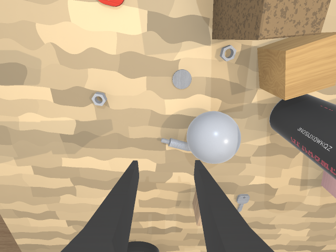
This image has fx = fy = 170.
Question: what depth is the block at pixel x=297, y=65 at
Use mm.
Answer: about 135 millimeters

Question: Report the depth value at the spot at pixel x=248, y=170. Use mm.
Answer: about 245 millimeters

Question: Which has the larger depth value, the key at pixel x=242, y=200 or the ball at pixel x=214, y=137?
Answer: the key

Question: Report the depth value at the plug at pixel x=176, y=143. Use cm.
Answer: about 20.5 centimeters

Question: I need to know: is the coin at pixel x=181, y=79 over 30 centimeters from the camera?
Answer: no

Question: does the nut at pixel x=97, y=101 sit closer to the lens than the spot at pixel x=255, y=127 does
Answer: yes

